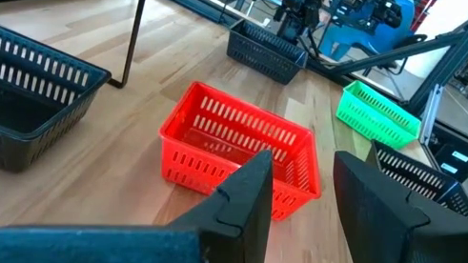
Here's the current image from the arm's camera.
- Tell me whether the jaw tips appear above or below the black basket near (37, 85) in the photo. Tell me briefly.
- In the photo, the jaw tips are below the black basket near (37, 85).
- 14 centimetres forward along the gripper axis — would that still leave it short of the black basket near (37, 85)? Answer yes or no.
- yes
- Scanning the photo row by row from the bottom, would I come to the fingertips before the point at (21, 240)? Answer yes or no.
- No.
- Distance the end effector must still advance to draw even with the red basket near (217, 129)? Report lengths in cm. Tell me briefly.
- Roughly 24.8 centimetres ahead of the tips.
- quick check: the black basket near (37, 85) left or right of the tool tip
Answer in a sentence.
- I'm going with left.
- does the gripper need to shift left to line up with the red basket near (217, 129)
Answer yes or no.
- yes
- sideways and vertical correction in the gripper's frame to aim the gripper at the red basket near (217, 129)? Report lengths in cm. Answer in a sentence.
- Shift 8.7 centimetres to the left and 9.1 centimetres down.
